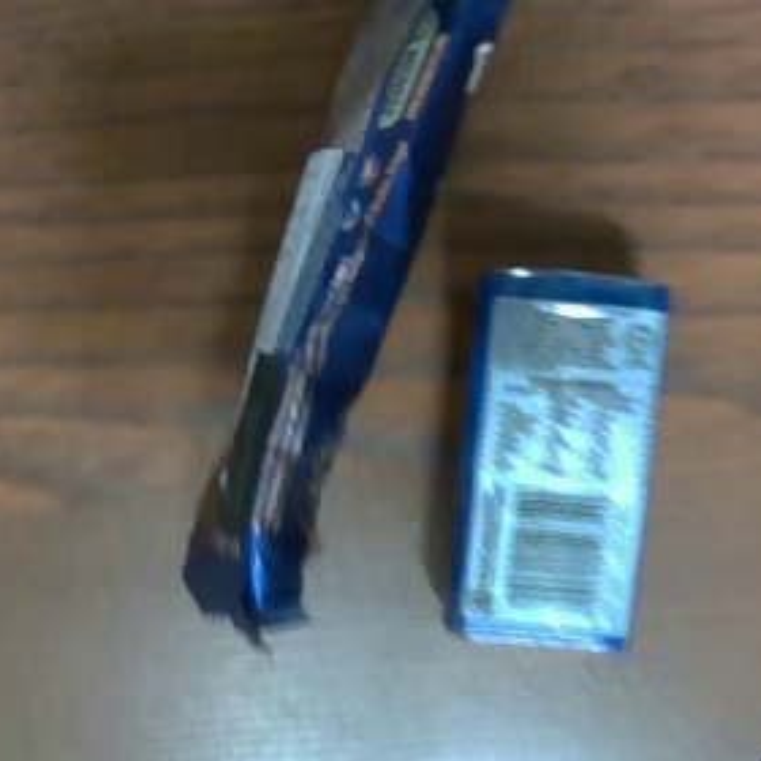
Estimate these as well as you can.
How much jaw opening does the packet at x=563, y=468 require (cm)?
About 3.8 centimeters.
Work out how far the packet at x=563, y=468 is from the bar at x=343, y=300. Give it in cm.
About 5.7 centimeters.
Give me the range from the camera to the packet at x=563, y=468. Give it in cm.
About 18.1 centimeters.
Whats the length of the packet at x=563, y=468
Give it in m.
About 0.077 meters.
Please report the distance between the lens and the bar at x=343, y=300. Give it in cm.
About 17.5 centimeters.
